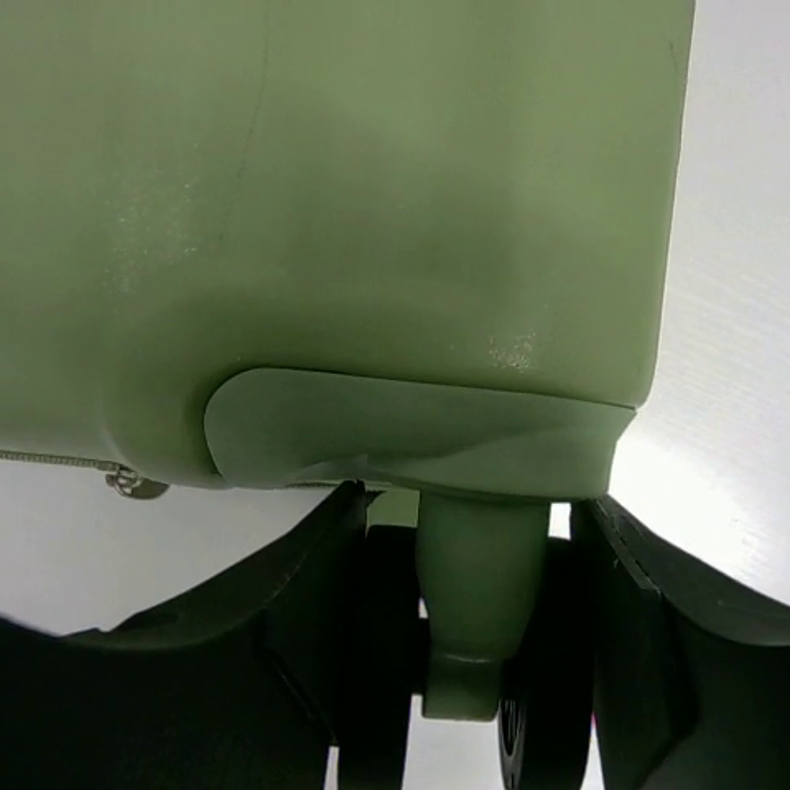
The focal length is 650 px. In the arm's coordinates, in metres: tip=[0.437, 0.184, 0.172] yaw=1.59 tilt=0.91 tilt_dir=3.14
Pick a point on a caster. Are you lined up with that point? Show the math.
Caster: pixel (474, 609)
Spot straight below the gripper: (470, 497)
Offset right in the picture: about 0.000 m
Offset up in the picture: about -0.017 m
Picture right, in the arm's axes = (cos(yaw), sin(yaw)) = (cos(1.59), sin(1.59)) = (-0.019, 1.000)
Picture up, in the arm's axes = (-sin(yaw), cos(yaw)) = (-1.000, -0.019)
Move = offset right * picture right + offset up * picture up = 0.000 * (-0.019, 1.000) + (-0.017) * (-1.000, -0.019) = (0.017, 0.000) m
Goal = tip + move = (0.437, 0.184) + (0.017, 0.000) = (0.454, 0.184) m
Distance to move = sqrt(0.017^2 + 0.000^2) = 0.017 m
Lined up (within 0.02 m)? 0.017 < 0.02, so yes
